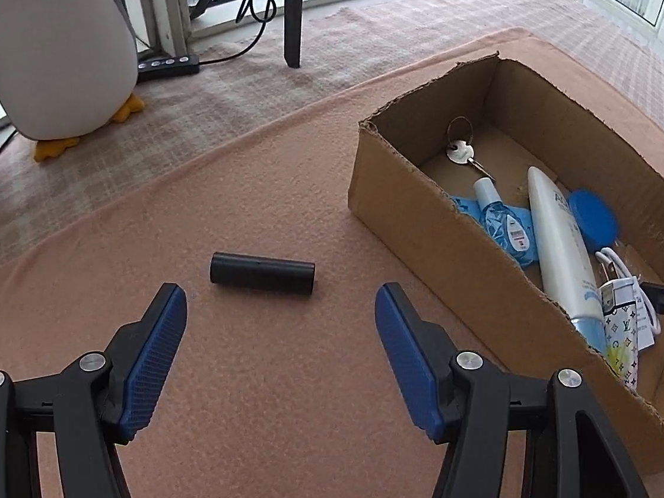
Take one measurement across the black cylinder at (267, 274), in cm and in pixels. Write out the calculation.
True span: about 5.1 cm
Endpoints: (210, 268), (313, 279)
Span in the image = sqrt((313 - 210)^2 + (279 - 268)^2) = 104 px
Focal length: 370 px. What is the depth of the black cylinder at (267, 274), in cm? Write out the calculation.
Distance = focal length * true span / span in the image = 370 * 5.1 / 104 = 18.1 cm
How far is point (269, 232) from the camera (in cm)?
20.4
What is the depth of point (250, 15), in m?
0.383
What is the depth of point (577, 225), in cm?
17.8
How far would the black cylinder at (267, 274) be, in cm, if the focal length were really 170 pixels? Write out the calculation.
Distance = focal length * true span / span in the image = 170 * 5.1 / 104 = 8.3 cm
